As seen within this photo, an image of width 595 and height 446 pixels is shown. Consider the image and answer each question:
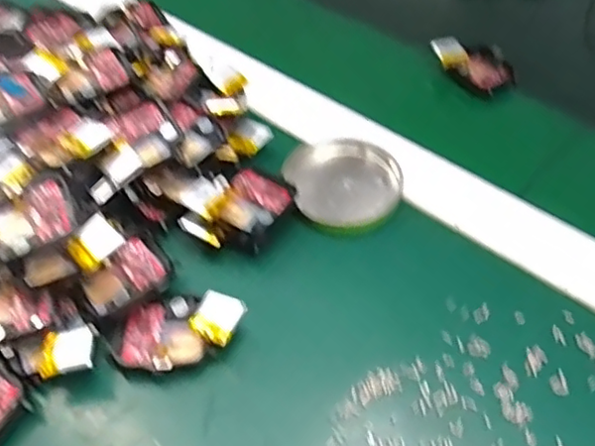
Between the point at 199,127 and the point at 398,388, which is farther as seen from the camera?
the point at 199,127

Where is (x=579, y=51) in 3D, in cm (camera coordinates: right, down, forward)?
(42.2, -25.8, 89.7)

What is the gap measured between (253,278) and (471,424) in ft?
0.419

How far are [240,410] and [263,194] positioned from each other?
0.113 m

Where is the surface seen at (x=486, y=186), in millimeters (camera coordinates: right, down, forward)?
(111, -21, 354)

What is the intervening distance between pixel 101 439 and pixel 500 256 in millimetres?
213

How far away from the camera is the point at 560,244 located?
32.3cm

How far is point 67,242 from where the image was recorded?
0.925 feet

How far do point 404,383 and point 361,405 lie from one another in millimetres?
22

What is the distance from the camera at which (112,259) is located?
0.985 ft

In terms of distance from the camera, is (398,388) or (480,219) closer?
(398,388)

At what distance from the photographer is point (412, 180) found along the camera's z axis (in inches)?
13.80

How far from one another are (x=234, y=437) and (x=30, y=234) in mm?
131

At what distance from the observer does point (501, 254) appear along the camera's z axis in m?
0.322

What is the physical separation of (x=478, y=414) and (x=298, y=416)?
3.08 inches

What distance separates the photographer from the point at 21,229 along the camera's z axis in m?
0.288

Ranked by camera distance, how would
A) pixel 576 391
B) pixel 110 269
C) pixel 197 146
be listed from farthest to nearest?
pixel 197 146, pixel 110 269, pixel 576 391

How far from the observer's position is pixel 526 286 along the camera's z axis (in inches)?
12.01

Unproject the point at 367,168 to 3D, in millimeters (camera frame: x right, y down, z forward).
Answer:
(41, -31, 354)

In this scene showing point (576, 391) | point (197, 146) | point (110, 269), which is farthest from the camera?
point (197, 146)

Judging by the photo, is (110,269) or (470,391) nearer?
(470,391)

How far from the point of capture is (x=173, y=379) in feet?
0.920

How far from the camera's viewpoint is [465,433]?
258 mm
